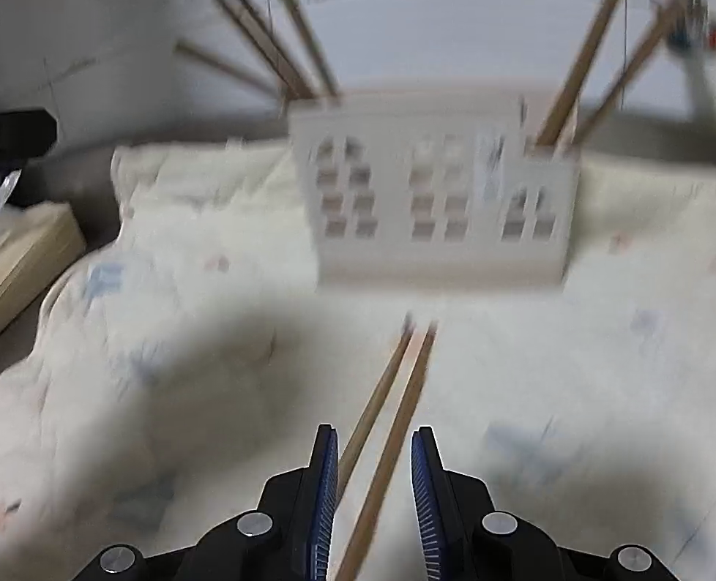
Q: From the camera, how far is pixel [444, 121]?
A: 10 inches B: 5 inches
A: A
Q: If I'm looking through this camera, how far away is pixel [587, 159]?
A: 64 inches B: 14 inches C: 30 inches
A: B
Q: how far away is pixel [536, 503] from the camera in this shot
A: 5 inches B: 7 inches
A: B
